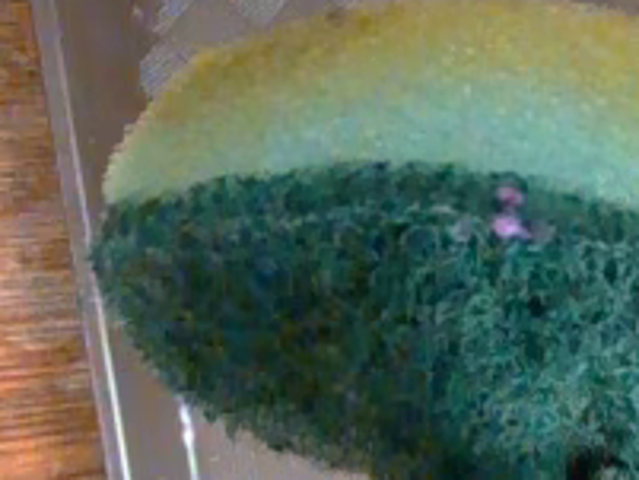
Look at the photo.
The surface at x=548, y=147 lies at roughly 0.065 metres from the camera.
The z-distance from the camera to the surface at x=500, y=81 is 0.066 metres.
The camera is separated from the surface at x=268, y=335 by 0.076 metres.
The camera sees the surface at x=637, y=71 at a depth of 0.067 metres.
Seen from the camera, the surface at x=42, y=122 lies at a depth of 0.202 metres.
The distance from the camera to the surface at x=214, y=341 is 0.079 metres.
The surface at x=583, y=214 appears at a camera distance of 0.064 metres.
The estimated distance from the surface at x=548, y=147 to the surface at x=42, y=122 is 0.152 metres.
